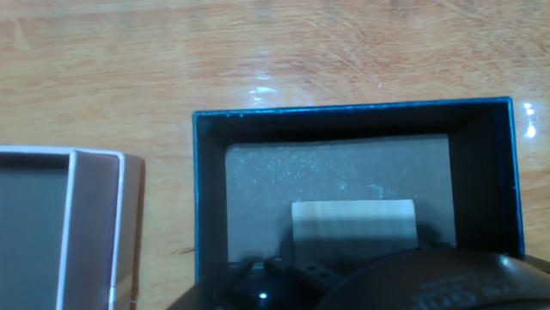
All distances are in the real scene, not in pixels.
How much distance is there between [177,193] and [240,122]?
8.6 cm

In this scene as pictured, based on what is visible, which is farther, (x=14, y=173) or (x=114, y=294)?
(x=14, y=173)

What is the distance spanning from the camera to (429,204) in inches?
9.63

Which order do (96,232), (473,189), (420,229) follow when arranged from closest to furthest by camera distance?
(96,232) → (473,189) → (420,229)

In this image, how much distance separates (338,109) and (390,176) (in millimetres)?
85

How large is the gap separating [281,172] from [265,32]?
94mm

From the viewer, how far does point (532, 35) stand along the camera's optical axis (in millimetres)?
260

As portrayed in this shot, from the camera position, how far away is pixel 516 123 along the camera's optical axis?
0.841ft

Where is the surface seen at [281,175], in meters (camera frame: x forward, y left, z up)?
(0.246, -0.001, -0.012)

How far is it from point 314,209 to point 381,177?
48 mm

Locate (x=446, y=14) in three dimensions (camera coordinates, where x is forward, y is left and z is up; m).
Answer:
(0.261, -0.111, 0.095)

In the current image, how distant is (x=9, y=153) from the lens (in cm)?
18.8

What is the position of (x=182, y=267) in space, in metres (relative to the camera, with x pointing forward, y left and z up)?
(0.248, 0.062, -0.070)

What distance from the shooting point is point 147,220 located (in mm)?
250

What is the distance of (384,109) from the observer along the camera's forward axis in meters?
0.18

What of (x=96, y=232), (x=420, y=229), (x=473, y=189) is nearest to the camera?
(x=96, y=232)

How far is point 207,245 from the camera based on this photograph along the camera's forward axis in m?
0.19

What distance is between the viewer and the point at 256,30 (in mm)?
259

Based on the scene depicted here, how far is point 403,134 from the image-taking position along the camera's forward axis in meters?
0.24

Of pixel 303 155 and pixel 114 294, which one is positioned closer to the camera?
pixel 114 294

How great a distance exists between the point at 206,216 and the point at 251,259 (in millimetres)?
63

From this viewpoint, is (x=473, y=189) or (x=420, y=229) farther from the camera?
(x=420, y=229)

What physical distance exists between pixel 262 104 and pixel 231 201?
0.07 m
